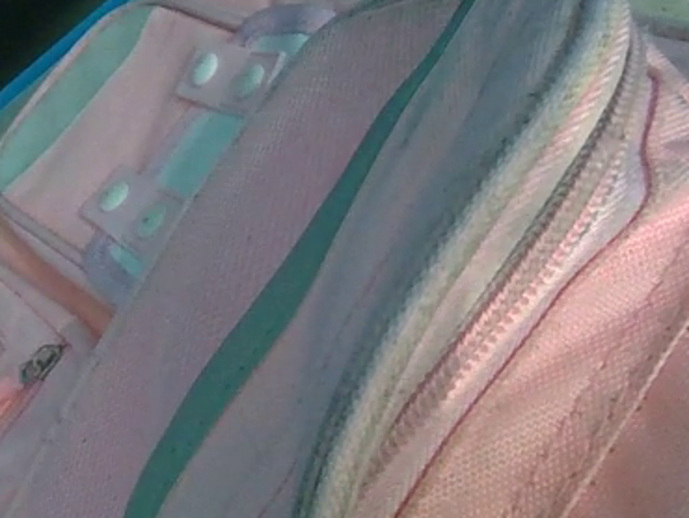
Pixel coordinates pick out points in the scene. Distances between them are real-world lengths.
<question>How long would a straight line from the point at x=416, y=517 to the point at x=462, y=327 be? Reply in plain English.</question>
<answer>About 0.027 m, straight-line.</answer>
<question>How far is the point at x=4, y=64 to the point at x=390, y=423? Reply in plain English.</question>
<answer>Approximately 0.425 m.</answer>
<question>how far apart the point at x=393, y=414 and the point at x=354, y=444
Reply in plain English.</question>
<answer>Straight line: 0.007 m.</answer>
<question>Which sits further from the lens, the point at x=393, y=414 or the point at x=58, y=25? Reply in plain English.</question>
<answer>The point at x=58, y=25 is deeper.</answer>
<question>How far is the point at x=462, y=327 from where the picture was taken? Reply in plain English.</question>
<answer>Its depth is about 0.090 m.</answer>
